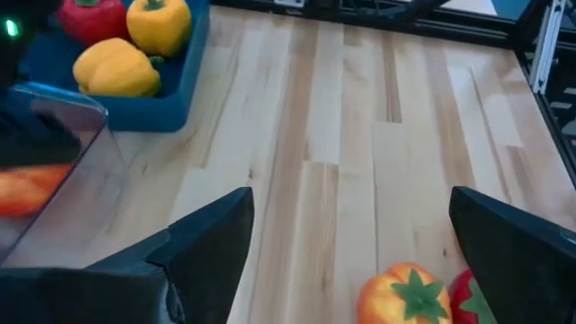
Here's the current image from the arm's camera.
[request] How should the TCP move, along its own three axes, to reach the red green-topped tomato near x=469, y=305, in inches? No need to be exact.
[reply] Right: 4 inches, then down: 6 inches, then forward: 4 inches.
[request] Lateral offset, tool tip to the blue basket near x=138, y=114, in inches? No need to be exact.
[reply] Left: 9 inches.
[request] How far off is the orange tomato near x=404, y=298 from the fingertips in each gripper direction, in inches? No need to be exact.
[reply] Right: 2 inches, then down: 6 inches, then forward: 4 inches.
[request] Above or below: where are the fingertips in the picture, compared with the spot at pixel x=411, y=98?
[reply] Below.
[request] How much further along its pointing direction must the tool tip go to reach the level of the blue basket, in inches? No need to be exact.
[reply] Approx. 10 inches.
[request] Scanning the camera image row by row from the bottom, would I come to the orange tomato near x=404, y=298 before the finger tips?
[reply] Yes.
